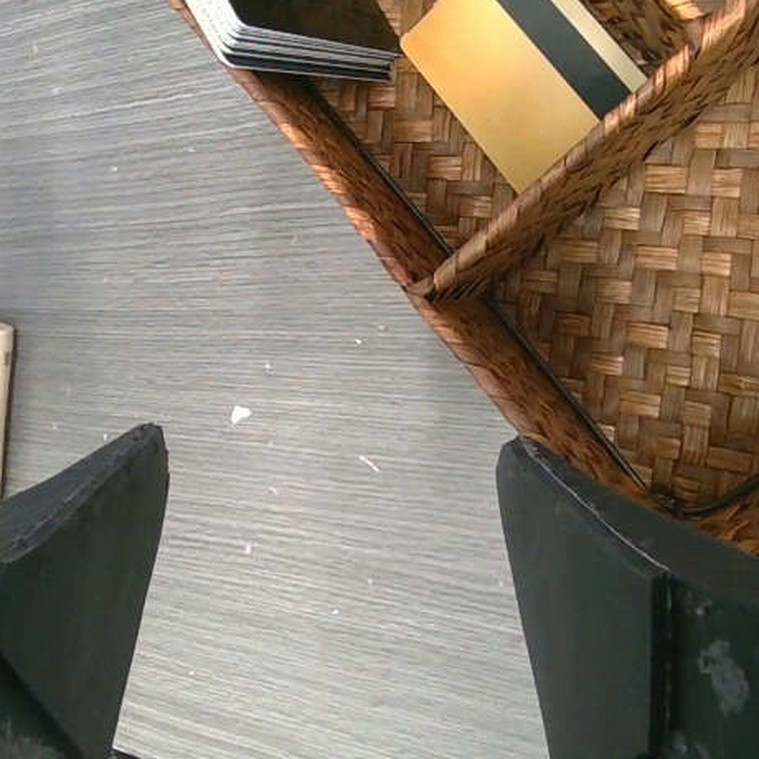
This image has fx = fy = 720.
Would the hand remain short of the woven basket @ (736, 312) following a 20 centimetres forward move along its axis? nope
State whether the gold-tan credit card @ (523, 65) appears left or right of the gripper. right
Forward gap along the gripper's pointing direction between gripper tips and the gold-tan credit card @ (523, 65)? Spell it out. fifteen centimetres
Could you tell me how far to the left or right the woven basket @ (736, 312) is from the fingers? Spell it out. right by thirteen centimetres
